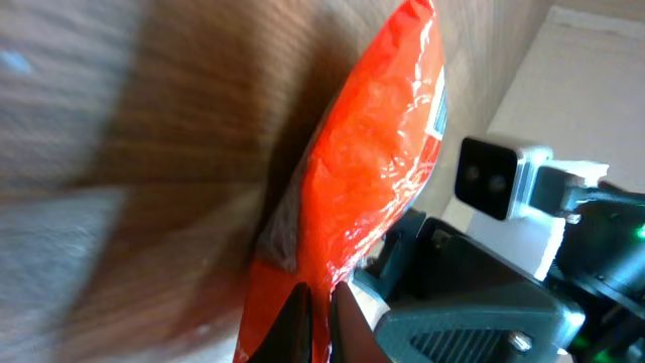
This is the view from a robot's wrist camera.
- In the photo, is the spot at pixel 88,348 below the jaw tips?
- yes
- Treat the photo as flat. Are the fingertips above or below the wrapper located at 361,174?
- below
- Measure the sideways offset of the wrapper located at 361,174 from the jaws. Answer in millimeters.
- right by 12 mm
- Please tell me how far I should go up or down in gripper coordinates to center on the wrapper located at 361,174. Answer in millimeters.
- up by 33 mm
